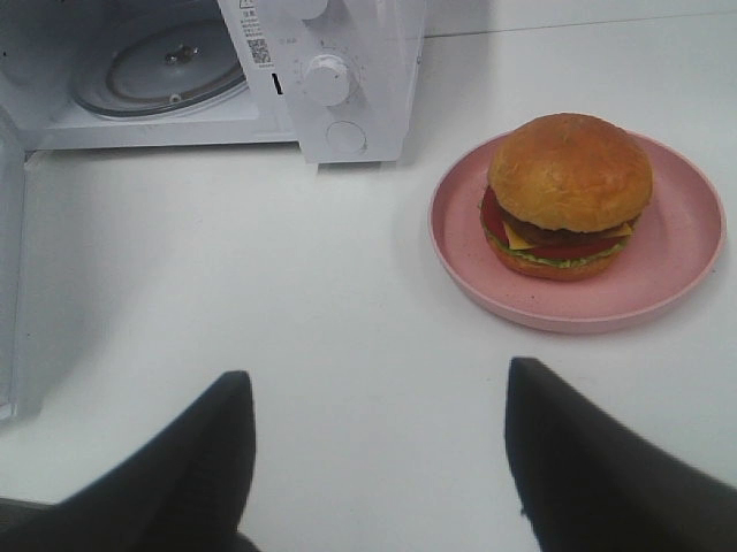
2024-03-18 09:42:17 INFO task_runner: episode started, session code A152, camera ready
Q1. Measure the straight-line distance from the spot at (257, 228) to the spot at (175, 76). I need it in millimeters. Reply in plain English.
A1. My estimate is 205 mm.

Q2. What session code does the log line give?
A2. A152

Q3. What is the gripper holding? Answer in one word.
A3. Nothing

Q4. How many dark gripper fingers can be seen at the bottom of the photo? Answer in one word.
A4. Two

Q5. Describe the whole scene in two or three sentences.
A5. A burger sits on a round pink plate on a white table. To the left, a white microwave stands with its door open, showing a turntable inside. Two dark gripper fingers reach in from the bottom of the view.

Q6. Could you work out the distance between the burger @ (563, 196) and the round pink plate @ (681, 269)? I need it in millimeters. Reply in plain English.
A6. Somewhere around 113 mm.

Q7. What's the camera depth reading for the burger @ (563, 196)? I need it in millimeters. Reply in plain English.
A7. About 362 mm from the camera.

